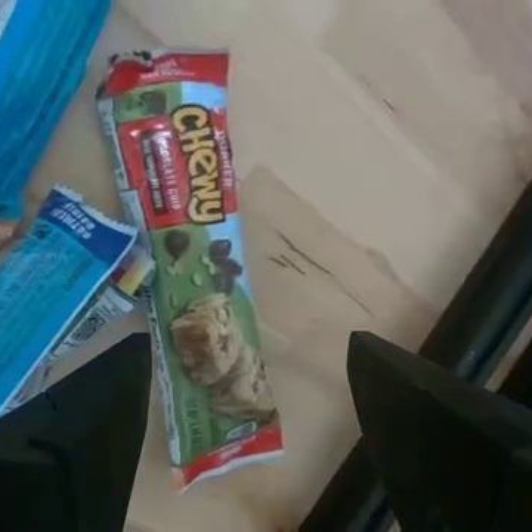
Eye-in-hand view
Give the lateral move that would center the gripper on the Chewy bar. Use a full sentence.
Taken left-right from the claw, the Chewy bar is located 1.1cm to the left.
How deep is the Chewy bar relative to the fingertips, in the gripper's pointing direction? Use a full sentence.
The forward distance from the fingertips along the tool axis to the Chewy bar is 4.3cm.
